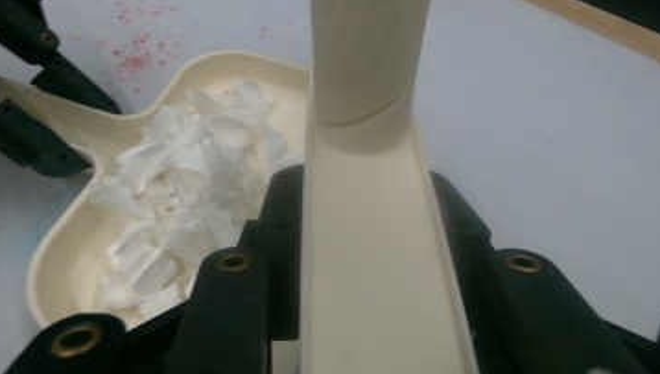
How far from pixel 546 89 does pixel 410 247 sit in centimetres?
25.1

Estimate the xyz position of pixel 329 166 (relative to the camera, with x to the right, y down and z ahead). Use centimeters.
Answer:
(0.0, -0.5, 9.6)

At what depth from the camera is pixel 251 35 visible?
301 millimetres

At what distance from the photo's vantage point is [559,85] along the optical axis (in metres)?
0.280

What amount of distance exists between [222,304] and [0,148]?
16.3 cm

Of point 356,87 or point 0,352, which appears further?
point 0,352

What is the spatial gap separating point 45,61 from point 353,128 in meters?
0.167

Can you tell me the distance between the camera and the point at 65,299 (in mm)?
150

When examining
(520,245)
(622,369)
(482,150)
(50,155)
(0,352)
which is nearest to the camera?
(622,369)

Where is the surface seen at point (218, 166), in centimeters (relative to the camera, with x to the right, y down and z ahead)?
(-5.0, -0.9, 18.0)

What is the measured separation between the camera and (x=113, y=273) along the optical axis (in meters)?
0.157

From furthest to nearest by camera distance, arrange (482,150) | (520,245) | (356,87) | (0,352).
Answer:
(482,150) → (520,245) → (0,352) → (356,87)

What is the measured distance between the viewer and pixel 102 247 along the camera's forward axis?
16.7 cm

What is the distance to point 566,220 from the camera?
20.2 cm

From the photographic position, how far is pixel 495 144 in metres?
0.236

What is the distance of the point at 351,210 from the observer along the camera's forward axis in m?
0.086

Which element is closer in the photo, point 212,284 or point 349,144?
point 212,284

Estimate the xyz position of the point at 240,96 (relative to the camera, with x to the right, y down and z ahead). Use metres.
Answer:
(-0.049, -0.050, 0.220)

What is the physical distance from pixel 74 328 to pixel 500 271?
0.226ft

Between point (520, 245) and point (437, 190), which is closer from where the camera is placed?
point (437, 190)

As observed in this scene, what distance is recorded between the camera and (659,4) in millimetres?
1374

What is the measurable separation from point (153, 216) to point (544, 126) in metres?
0.229

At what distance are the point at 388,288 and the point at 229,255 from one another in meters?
0.030
